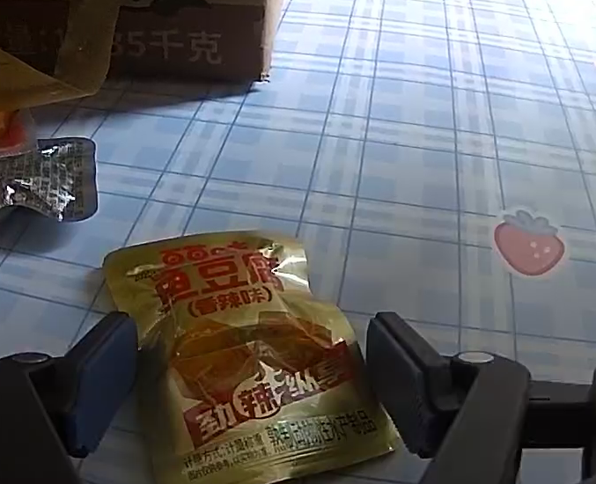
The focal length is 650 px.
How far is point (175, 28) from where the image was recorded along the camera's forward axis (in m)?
0.256

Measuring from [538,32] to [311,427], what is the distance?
11.47 inches

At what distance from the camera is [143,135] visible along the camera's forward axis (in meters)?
0.247

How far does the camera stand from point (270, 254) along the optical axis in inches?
6.29

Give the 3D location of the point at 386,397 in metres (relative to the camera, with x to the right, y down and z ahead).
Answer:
(0.017, 0.030, 0.124)

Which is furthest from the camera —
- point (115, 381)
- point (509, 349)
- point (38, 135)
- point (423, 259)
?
point (38, 135)

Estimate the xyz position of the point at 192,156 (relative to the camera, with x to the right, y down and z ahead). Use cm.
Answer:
(-3.9, -3.1, 23.9)

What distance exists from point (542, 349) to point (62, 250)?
148mm

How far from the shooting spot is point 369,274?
199 millimetres

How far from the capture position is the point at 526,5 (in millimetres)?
372

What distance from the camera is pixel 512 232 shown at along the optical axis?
215 millimetres

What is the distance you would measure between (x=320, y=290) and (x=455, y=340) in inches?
1.65

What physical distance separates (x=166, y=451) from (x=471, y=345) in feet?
0.305

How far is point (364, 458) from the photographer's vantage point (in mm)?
132

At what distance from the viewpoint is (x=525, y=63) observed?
1.010ft

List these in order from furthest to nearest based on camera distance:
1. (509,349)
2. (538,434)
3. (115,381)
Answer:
(509,349)
(115,381)
(538,434)

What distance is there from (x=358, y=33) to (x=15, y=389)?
28.1cm

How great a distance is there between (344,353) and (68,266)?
0.319 ft

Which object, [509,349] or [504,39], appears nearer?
[509,349]

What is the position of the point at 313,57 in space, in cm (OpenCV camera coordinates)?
(0.8, -8.6, 30.0)

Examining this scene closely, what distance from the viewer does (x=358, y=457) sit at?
0.131 metres

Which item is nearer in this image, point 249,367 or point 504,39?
point 249,367
